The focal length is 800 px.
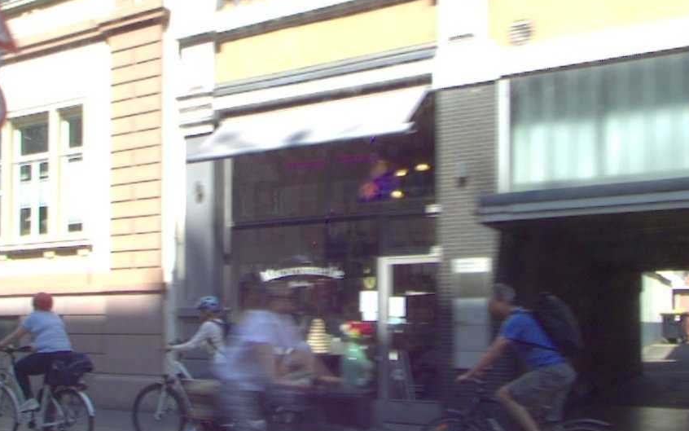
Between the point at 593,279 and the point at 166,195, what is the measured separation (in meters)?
7.74

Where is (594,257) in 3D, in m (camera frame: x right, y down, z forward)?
(4.41, 0.75, 14.83)

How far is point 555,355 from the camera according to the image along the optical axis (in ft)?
21.5

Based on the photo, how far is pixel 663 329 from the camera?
33.8 meters

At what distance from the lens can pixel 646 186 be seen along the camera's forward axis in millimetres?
8098

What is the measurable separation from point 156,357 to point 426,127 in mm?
7543

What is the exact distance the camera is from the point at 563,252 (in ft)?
41.5

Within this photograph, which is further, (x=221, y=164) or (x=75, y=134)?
(x=75, y=134)

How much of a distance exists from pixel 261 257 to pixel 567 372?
25.0ft

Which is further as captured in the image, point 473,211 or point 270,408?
point 473,211

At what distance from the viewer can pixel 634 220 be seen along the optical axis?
868cm

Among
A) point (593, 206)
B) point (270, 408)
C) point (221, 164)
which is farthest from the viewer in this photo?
point (221, 164)

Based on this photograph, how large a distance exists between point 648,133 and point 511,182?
153 centimetres

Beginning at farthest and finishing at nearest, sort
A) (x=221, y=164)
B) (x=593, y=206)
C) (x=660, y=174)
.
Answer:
(x=221, y=164), (x=660, y=174), (x=593, y=206)

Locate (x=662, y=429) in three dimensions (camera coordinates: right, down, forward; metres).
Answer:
(4.29, 2.81, 11.10)

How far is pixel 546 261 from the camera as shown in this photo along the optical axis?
457 inches

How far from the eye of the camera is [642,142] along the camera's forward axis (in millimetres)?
9390

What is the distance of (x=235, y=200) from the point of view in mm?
12477

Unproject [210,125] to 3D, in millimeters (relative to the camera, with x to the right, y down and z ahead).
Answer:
(-2002, -1266, 11835)

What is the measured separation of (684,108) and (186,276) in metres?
6.81

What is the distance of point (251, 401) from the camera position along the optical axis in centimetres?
612

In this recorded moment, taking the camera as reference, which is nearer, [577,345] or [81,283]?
[577,345]

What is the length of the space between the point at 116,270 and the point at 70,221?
64.7 inches
